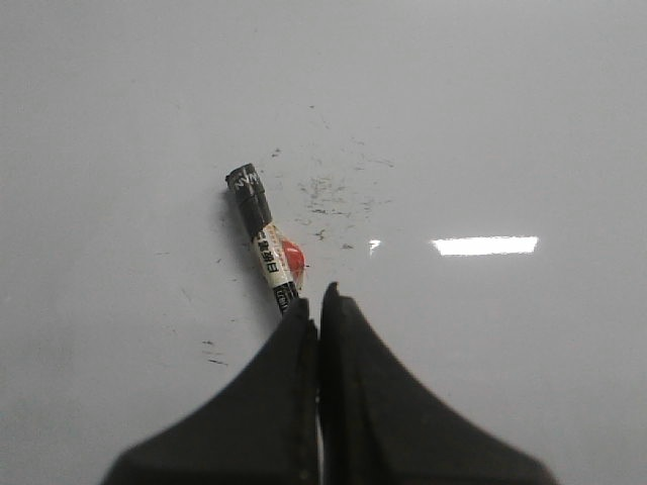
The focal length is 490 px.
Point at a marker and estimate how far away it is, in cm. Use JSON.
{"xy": [244, 181], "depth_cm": 31.2}
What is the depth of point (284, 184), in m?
0.34
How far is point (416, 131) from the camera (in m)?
0.34
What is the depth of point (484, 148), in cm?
34.1
